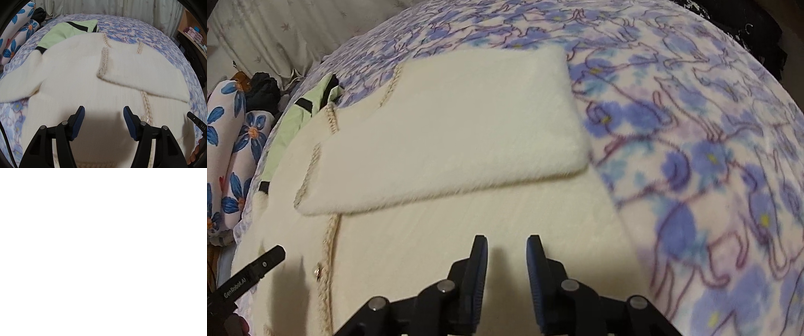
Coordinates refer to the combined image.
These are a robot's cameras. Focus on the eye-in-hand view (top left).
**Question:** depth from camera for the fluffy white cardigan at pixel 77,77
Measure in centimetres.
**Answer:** About 18 cm

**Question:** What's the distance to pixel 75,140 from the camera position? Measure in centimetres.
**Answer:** About 11 cm

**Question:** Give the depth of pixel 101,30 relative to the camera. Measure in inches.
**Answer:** About 14 in

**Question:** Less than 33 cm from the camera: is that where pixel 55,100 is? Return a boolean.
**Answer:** True

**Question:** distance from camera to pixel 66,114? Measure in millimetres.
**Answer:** About 136 mm

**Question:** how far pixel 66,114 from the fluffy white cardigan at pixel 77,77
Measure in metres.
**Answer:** About 0.09 m

